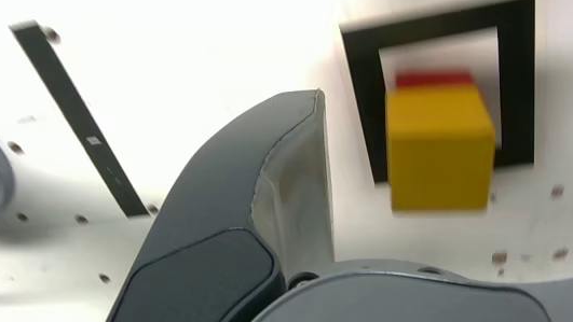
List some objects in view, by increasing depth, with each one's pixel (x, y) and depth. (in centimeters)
yellow cube: [441, 139], 18.4 cm
red block: [403, 80], 23.5 cm

